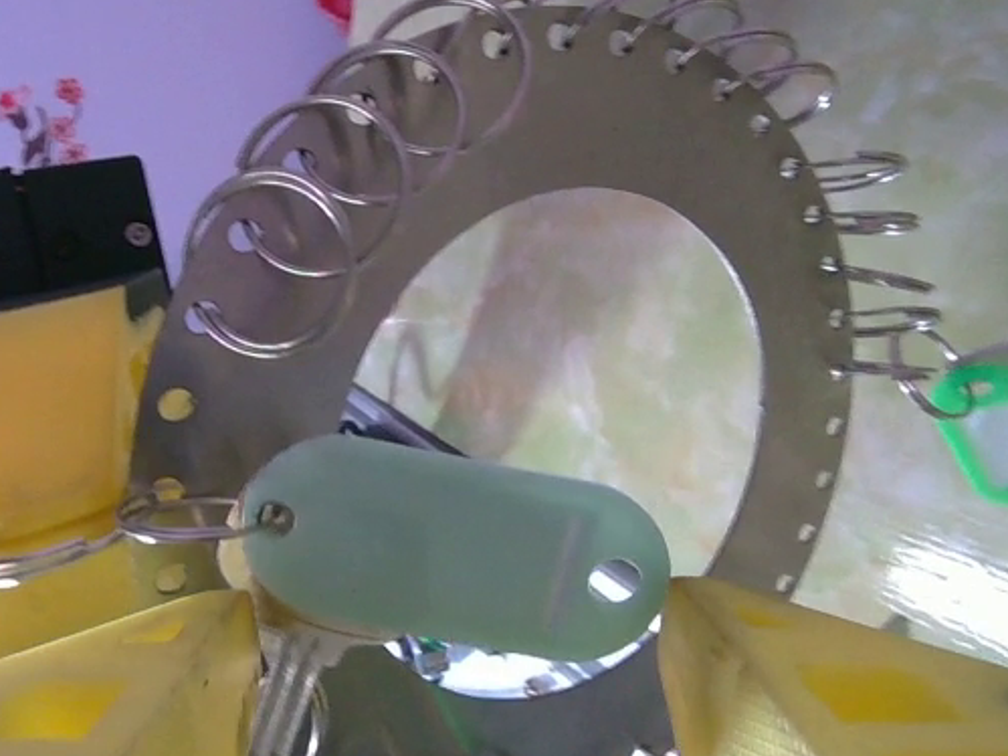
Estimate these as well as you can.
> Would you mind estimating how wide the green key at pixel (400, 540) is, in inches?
roughly 0.8 inches
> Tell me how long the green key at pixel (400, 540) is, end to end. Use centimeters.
I'd say 4.7 centimeters.
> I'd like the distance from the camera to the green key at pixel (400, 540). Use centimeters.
It's roughly 8.6 centimeters from the lens.
